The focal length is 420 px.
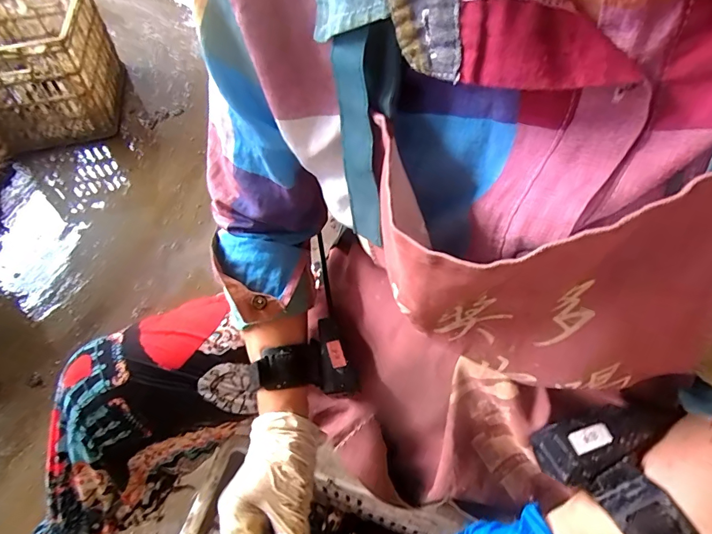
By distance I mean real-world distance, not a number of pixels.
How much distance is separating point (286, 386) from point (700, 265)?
0.920 ft

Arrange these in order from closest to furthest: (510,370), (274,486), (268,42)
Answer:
(268,42)
(510,370)
(274,486)

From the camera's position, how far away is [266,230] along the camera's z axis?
0.362m

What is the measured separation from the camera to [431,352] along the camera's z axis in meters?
0.338

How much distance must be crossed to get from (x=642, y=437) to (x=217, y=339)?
1.229 ft

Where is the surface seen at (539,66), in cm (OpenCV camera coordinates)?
(6.2, -6.8, 14.5)

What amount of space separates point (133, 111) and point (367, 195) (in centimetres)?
144.7

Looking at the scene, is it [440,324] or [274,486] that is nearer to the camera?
[440,324]

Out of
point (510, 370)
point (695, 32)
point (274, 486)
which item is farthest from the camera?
point (274, 486)

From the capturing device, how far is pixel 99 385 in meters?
0.420

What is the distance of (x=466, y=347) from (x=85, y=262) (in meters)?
1.081

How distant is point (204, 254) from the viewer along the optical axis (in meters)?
1.047

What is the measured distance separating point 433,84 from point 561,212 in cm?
8.2

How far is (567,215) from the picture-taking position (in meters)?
0.169

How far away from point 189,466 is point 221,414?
0.743 feet

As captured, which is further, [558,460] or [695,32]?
[558,460]

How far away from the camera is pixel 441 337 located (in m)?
0.234

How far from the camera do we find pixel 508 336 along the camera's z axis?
22.2cm

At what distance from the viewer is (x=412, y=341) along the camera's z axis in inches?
13.68

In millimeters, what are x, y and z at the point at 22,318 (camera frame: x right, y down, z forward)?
(-803, 125, 985)

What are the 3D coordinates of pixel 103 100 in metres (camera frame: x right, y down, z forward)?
(-0.773, -0.507, 1.259)

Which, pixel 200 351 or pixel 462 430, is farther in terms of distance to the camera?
pixel 200 351

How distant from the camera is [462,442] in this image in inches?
13.09
